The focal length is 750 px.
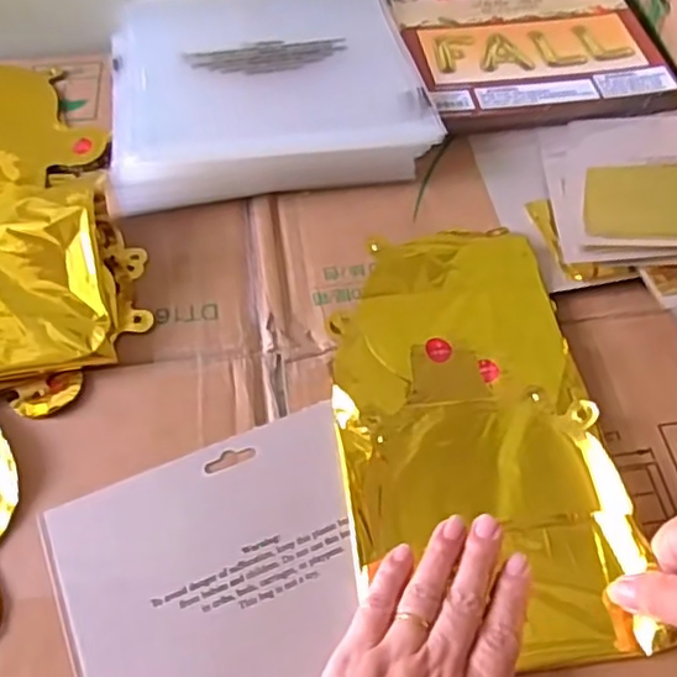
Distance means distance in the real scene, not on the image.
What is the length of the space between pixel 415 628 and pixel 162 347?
22.2 centimetres

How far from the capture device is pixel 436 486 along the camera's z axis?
39.5 centimetres

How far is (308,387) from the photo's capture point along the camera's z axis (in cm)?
43.5

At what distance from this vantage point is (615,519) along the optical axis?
369 millimetres

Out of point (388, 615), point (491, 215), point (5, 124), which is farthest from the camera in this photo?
point (5, 124)

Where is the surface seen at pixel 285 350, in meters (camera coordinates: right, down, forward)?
(-0.031, 0.007, 0.450)

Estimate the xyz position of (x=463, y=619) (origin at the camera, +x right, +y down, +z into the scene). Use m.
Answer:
(0.057, 0.127, 0.336)

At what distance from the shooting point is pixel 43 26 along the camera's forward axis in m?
0.676

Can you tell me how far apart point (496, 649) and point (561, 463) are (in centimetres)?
10.9

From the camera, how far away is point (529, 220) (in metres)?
0.508

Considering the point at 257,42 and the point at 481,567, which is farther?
the point at 257,42

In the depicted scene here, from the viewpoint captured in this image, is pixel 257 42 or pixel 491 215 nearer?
pixel 491 215

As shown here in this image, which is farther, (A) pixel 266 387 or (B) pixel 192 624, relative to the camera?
(A) pixel 266 387

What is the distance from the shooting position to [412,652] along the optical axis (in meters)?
0.323

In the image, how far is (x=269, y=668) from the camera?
0.347 metres

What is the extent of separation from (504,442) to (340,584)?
4.64 inches

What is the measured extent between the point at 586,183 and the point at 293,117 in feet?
0.691

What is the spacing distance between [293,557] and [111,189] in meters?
0.288

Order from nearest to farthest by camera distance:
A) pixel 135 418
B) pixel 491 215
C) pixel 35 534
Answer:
1. pixel 35 534
2. pixel 135 418
3. pixel 491 215

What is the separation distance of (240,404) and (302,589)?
11.2 centimetres

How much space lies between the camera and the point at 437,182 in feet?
1.776

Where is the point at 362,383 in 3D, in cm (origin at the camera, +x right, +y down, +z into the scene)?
(1.4, 2.6, 42.8)

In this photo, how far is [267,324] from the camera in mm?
463
